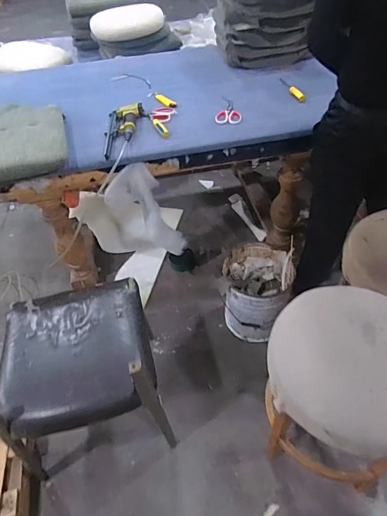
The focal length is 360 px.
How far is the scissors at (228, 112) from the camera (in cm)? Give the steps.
Edge pixels: (214, 117), (242, 117)
Physical span across the line of sight ≈ 11.7 cm
Span in pixels = 242 - 214 = 28 px
Distance from the camera = focal length * physical span / span in pixels = 360 * 11.7 / 28 = 150.4 cm
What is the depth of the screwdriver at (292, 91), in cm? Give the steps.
Edge pixels: (279, 79), (305, 101)
Physical span across the line of sight ≈ 15.3 cm
Span in pixels = sqrt((305 - 279)^2 + (101 - 79)^2) = 34 px
Distance from the camera = focal length * physical span / span in pixels = 360 * 15.3 / 34 = 162.0 cm
